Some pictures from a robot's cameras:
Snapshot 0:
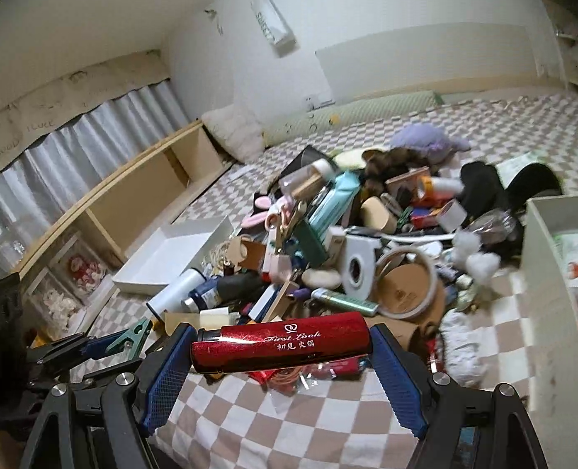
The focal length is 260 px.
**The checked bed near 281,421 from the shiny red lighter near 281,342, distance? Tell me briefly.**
Just about 20.6 centimetres.

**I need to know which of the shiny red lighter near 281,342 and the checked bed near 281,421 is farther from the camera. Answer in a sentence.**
My answer is the checked bed.

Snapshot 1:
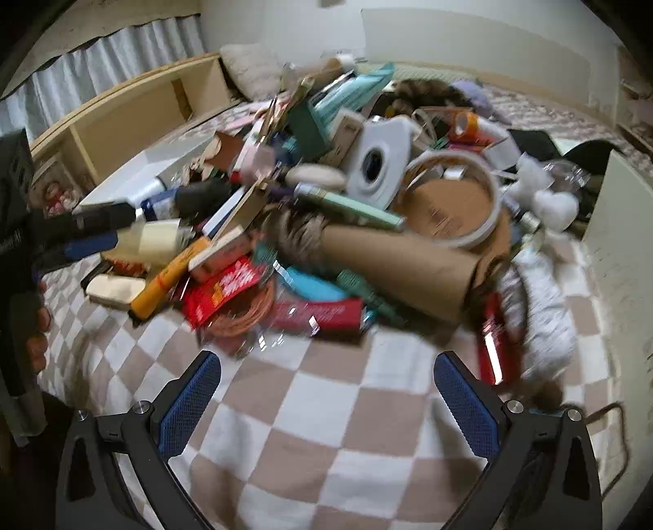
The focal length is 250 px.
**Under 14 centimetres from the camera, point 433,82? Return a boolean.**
False

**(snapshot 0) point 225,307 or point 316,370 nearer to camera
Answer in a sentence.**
That's point 316,370.

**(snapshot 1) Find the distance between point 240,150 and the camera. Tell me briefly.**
24.3 centimetres from the camera.

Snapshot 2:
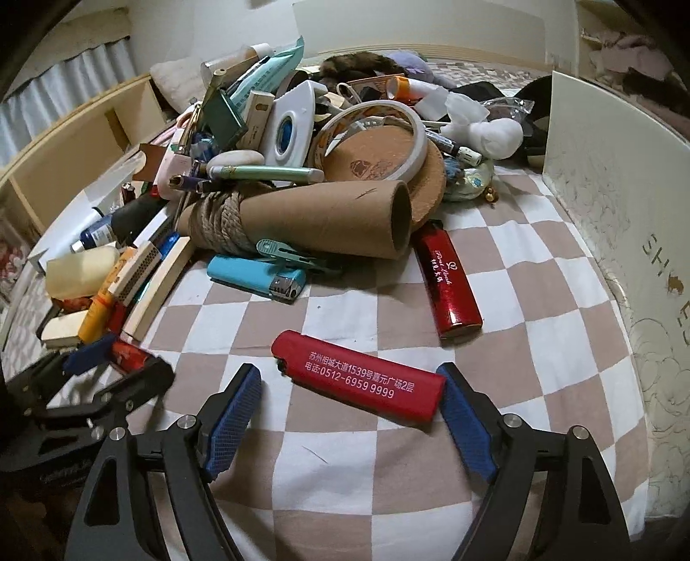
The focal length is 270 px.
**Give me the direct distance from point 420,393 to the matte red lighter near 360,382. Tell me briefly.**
Straight line: 2.3 centimetres.

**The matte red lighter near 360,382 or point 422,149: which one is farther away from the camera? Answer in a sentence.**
Point 422,149 is the farther one.

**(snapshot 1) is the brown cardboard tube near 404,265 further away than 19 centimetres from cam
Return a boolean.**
False

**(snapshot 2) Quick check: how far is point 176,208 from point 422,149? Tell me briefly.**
Just about 21.5 centimetres.

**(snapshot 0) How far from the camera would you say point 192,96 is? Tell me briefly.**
132.8 centimetres or so.

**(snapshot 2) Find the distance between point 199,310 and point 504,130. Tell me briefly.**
Straight line: 24.2 centimetres.

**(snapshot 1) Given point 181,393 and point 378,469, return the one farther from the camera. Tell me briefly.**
point 378,469

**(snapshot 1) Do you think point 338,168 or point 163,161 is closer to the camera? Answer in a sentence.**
I'd say point 338,168.

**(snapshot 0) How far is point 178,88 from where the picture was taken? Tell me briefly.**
About 130.5 centimetres from the camera.

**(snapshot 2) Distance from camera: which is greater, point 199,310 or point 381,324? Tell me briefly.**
Looks like point 199,310.

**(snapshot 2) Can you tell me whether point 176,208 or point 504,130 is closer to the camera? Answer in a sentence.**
Point 504,130 is nearer the lens.

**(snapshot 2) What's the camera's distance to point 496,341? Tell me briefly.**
10.7 centimetres.

